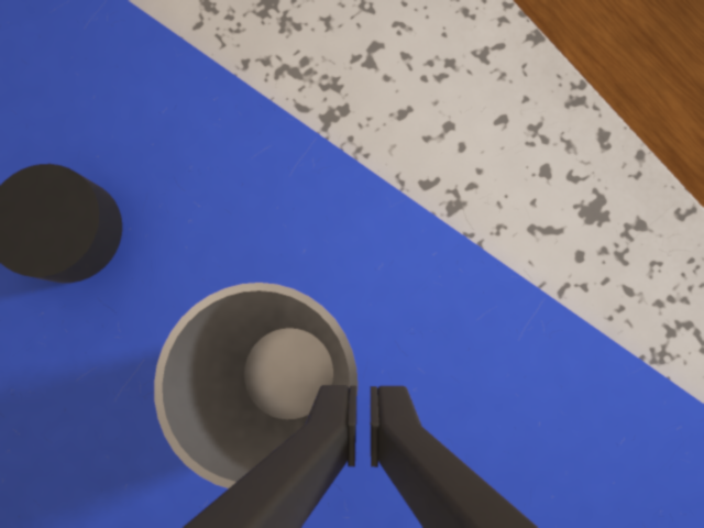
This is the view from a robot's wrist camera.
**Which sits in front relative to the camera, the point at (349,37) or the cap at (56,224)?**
cap at (56,224)

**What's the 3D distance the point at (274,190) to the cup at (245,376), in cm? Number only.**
10.3

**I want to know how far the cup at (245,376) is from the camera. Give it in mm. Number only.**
290

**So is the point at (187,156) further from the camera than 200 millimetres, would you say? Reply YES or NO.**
YES

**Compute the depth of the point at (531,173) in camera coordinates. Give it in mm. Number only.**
309

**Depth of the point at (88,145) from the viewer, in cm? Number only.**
31.5

